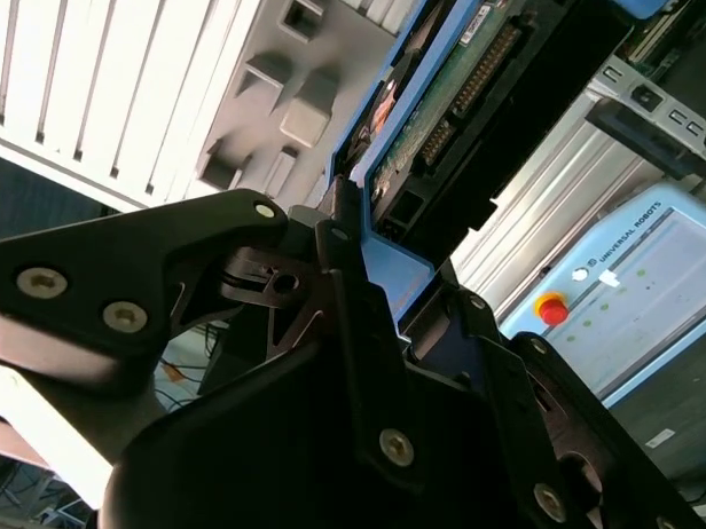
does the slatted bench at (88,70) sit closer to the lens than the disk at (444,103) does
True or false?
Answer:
False
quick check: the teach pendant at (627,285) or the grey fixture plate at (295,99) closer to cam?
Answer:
The grey fixture plate
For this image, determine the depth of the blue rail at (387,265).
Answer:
Approx. 13.3 cm
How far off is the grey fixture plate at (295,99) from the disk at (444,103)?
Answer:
Approx. 19.9 cm
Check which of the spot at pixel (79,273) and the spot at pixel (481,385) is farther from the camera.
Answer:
The spot at pixel (481,385)
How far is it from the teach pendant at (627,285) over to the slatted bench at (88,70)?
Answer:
Approx. 61.1 cm
